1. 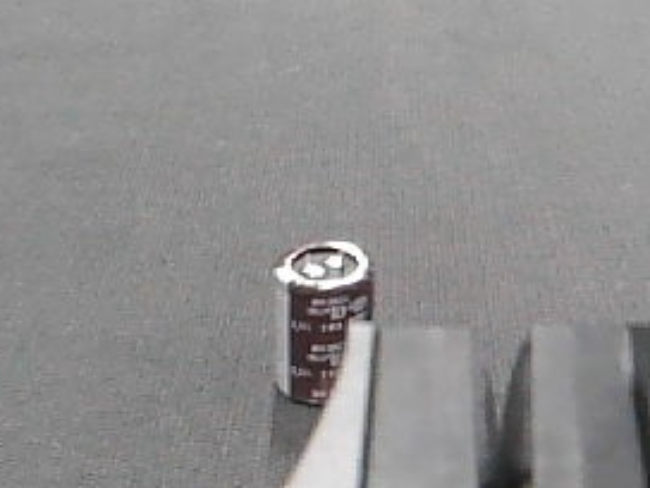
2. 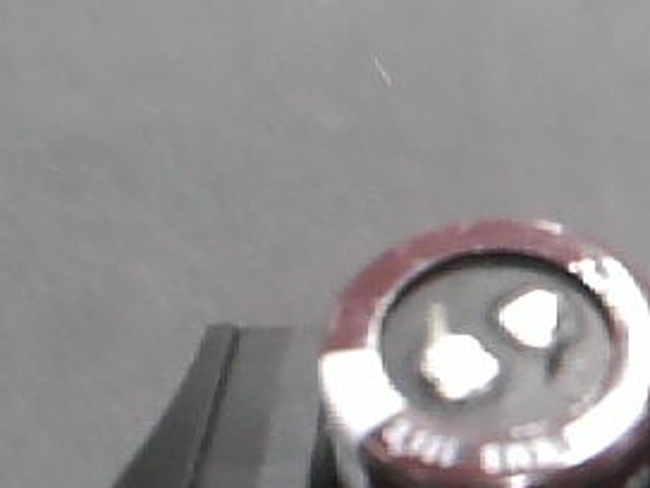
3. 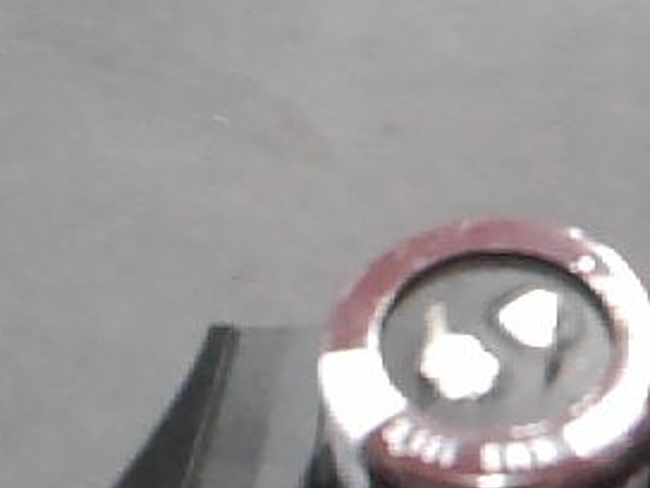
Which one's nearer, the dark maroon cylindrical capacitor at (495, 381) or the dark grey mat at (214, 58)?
dark maroon cylindrical capacitor
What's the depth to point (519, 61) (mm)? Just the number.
715
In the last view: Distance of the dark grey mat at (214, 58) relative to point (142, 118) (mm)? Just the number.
68
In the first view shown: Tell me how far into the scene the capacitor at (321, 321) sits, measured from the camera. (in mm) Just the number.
376
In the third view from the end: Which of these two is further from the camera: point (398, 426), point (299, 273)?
point (299, 273)
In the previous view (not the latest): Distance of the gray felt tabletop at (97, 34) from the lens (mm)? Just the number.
477
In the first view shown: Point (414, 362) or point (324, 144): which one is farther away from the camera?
point (324, 144)
